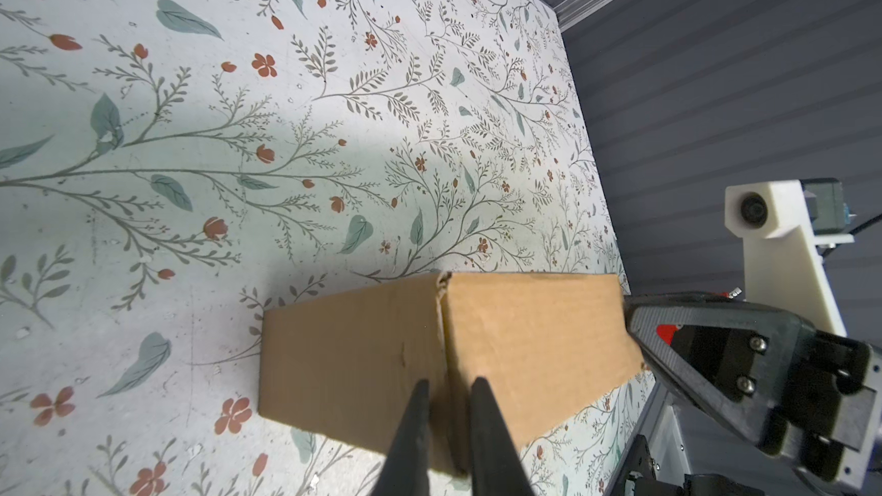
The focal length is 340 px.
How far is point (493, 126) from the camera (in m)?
0.432
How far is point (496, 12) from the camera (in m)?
0.514
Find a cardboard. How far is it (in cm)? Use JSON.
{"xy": [532, 331], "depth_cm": 12.2}
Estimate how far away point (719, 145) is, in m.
0.611
